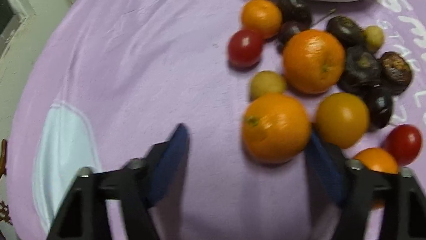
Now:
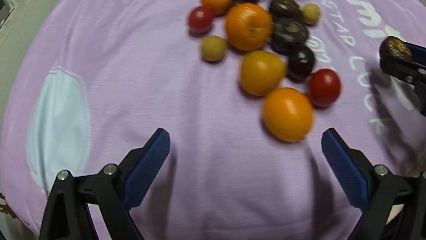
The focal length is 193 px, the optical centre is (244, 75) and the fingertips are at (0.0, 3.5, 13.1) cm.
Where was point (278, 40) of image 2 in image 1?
[352, 80]
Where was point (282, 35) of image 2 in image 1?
[356, 74]
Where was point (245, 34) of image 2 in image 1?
[315, 74]
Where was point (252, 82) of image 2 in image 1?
[333, 137]
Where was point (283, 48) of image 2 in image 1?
[357, 89]
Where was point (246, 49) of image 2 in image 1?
[313, 93]
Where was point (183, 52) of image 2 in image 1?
[225, 93]
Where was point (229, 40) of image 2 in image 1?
[289, 79]
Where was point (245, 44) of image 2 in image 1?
[313, 87]
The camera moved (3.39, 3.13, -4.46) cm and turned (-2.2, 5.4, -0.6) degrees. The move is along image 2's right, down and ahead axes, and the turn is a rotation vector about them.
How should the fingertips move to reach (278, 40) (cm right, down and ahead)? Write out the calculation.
In image 1: (352, 80)
Lens distortion: too large to triangulate
Depth by eye ~ 18.0 cm
Right of the camera = (x - centre x) * depth / focal length = (278 - 244) * 18.0 / 193 = 3.2 cm
Down from the camera = (y - centre y) * depth / focal length = (40 - 75) * 18.0 / 193 = -3.3 cm
Offset = (right, down, depth) - fingertips = (3.2, -3.3, 18.0) - (0.0, 3.5, 13.1) = (3.2, -6.8, 4.9) cm
Would closing now pinch that exact spot? no
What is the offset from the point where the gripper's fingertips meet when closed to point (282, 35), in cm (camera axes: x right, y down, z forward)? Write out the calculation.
In image 1: (356, 74)
Lens distortion: too large to triangulate
Depth by eye ~ 17.9 cm
Right of the camera = (x - centre x) * depth / focal length = (282 - 244) * 17.9 / 193 = 3.5 cm
Down from the camera = (y - centre y) * depth / focal length = (35 - 75) * 17.9 / 193 = -3.7 cm
Offset = (right, down, depth) - fingertips = (3.5, -3.7, 17.9) - (0.0, 3.5, 13.1) = (3.5, -7.2, 4.8) cm
Would closing now pinch that exact spot? no
